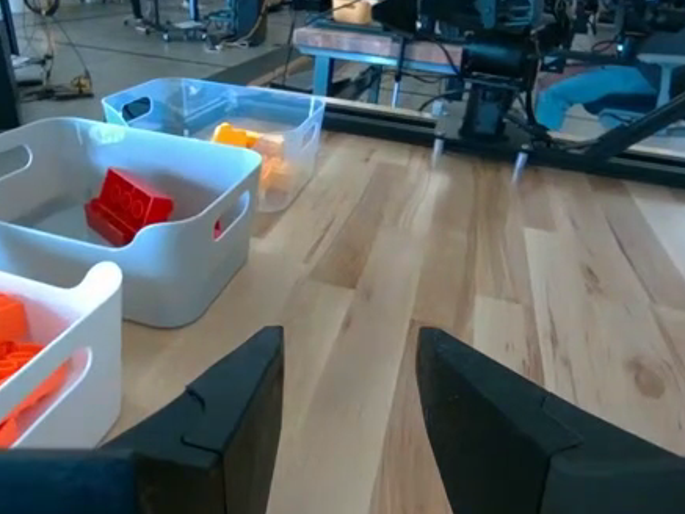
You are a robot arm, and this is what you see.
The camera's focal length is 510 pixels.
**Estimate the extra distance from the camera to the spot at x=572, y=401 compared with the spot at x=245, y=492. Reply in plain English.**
The additional distance from the camera to the spot at x=572, y=401, beyond the spot at x=245, y=492, is 23.8 cm.

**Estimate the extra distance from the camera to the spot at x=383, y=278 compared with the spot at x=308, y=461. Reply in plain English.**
The additional distance from the camera to the spot at x=383, y=278, beyond the spot at x=308, y=461, is 15.0 cm.

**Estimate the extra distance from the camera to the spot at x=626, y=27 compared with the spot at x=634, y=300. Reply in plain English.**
The additional distance from the camera to the spot at x=626, y=27, beyond the spot at x=634, y=300, is 6.3 cm.

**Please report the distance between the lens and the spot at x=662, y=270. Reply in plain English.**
The distance from the camera to the spot at x=662, y=270 comes out to 45.4 cm.

